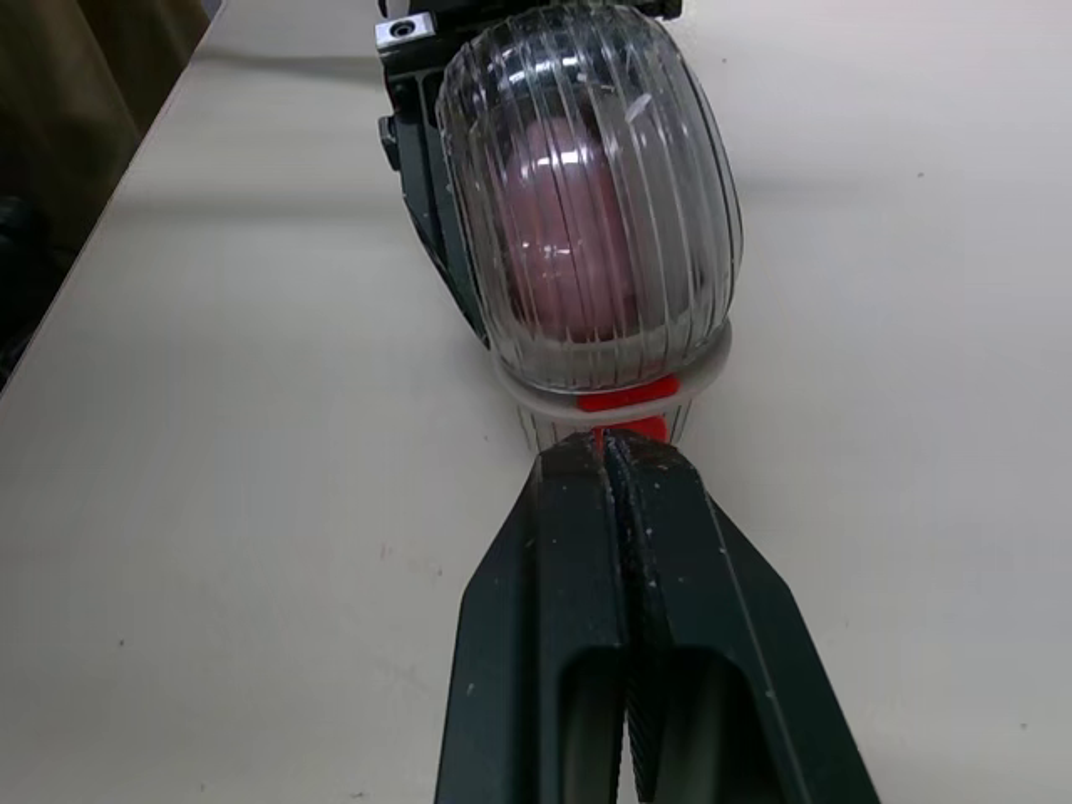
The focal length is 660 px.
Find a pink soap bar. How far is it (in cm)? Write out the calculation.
Position in the image: (572, 272)
Opposite edges: (547, 125), (581, 340)
Apparent size = √((581 - 547)² + (340 - 125)²) = 218 px
Actual size ≈ 3.6 cm
Depth = focal length × actual size / apparent size = 660 × 3.6 / 218 = 10.9 cm
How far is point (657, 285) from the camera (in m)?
0.109
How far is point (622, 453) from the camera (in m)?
0.081
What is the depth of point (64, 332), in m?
0.217
